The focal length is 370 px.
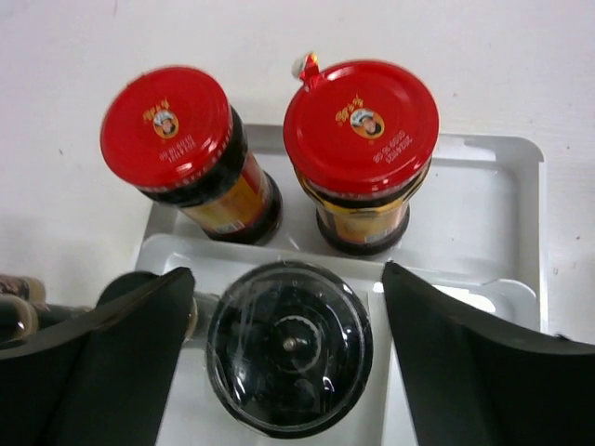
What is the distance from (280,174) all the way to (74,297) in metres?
0.201

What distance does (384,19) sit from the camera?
336 mm

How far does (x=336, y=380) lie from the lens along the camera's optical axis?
0.126m

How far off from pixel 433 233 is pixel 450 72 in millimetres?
146

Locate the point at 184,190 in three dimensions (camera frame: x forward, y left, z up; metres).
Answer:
(0.174, 0.055, 0.017)

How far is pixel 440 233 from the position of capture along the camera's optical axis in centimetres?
26.7

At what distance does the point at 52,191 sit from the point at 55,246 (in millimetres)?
56

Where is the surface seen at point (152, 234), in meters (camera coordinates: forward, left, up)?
(0.271, 0.109, -0.006)

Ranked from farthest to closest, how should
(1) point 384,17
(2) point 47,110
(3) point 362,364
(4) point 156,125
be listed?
(2) point 47,110 > (1) point 384,17 > (4) point 156,125 > (3) point 362,364

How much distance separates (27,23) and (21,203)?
23.2cm

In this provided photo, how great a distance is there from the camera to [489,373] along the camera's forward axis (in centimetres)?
6.8

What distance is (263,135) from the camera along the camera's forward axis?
0.944 feet

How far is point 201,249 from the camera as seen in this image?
0.273 meters

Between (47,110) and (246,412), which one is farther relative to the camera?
(47,110)

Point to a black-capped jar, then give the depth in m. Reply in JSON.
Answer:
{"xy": [288, 367], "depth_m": 0.129}

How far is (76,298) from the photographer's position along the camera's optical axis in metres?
0.304

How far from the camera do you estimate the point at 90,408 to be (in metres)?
0.077
